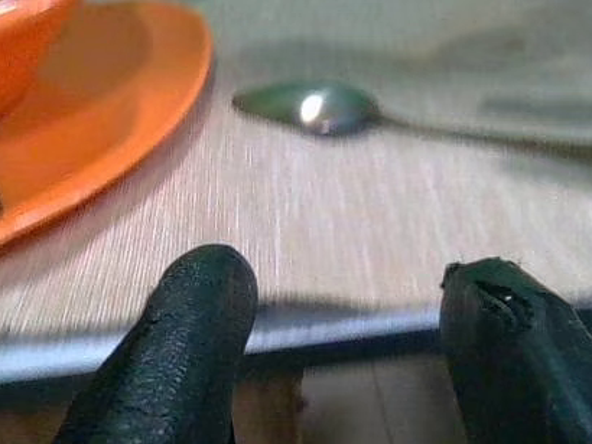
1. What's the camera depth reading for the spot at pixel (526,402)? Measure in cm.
6.8
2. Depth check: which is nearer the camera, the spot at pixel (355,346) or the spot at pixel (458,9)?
spot at pixel (355,346)
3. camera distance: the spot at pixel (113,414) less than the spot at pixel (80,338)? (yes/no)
yes
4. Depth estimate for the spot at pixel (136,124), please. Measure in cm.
23.9
